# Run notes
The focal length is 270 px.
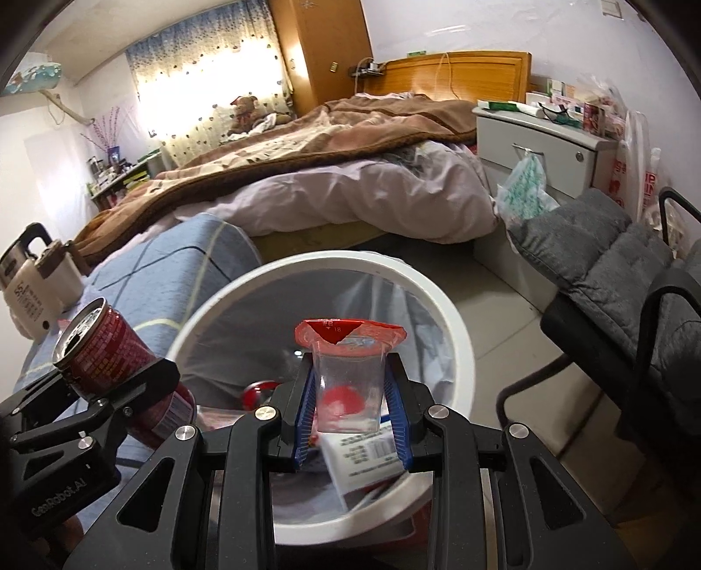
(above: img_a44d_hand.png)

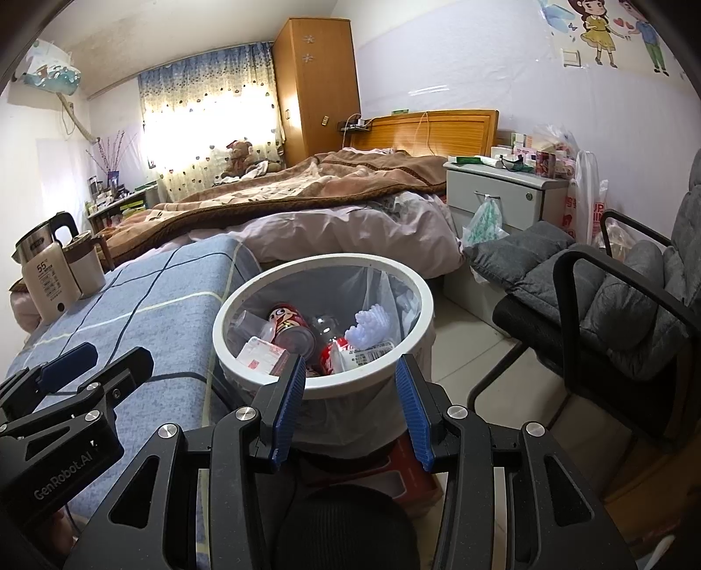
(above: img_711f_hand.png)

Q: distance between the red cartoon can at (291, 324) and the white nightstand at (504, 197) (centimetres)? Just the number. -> 73.9
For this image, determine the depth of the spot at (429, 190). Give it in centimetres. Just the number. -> 95.0
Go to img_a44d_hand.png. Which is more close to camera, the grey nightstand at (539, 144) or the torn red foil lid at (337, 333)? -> torn red foil lid
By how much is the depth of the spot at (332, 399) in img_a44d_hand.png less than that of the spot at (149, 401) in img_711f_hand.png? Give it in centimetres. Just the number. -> 7.6
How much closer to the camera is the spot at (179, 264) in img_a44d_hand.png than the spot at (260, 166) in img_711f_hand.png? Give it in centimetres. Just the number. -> 200.4
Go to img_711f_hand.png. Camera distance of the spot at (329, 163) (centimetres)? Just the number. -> 168.9
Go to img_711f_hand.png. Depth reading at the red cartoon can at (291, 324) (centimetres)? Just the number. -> 29.8
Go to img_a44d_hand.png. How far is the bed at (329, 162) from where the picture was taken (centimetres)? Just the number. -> 62.1
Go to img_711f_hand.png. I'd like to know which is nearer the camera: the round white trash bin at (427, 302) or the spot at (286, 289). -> round white trash bin at (427, 302)
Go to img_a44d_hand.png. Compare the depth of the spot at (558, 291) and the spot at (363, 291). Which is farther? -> spot at (558, 291)
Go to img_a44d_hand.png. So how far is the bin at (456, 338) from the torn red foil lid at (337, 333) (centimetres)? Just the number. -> 9.6
